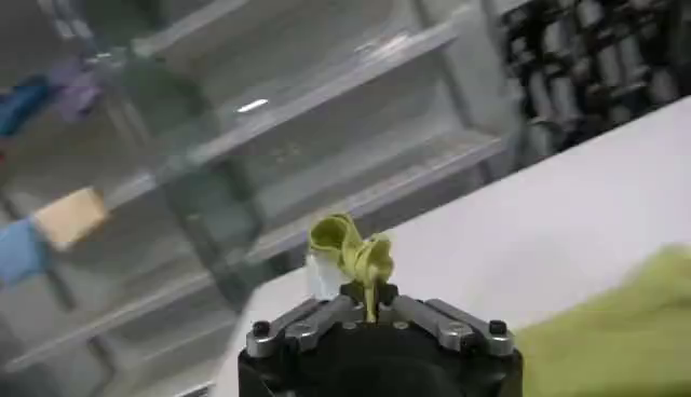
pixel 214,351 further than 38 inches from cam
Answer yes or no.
Yes.
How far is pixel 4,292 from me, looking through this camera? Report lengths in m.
~1.560 meters.
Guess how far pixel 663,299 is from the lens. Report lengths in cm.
~29.3 centimeters.
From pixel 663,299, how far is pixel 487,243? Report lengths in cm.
~21.1 centimeters.
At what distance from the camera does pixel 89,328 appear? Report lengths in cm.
~116.2 centimeters.
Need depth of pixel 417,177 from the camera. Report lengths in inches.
~43.9 inches.
